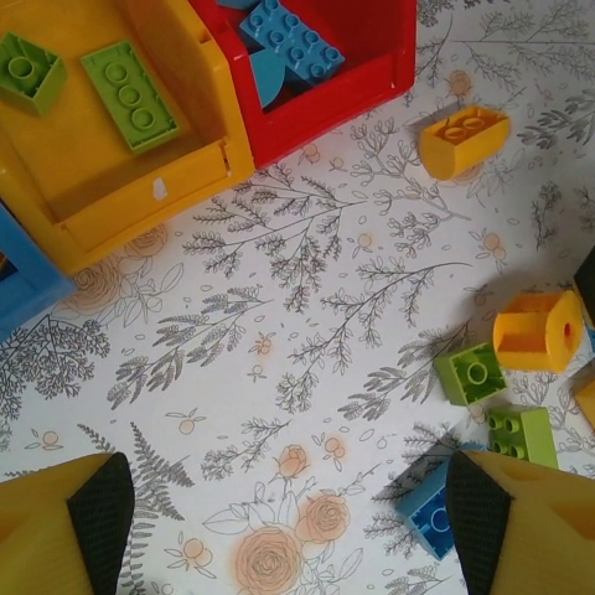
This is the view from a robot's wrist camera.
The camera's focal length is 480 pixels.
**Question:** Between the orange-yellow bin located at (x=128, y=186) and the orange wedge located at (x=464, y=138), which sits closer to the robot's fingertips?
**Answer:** the orange-yellow bin

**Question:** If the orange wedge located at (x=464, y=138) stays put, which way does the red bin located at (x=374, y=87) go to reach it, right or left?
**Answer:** right

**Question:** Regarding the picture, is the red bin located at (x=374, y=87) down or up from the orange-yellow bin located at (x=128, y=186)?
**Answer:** up

